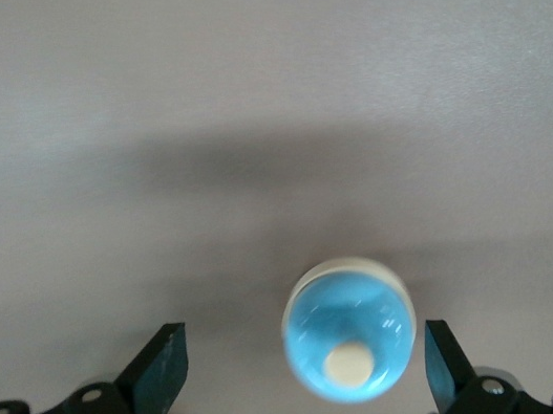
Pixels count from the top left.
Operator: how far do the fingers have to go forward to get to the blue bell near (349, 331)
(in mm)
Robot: Approx. 5 mm.
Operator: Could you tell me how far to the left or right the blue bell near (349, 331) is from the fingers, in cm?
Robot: Roughly 1.8 cm right.
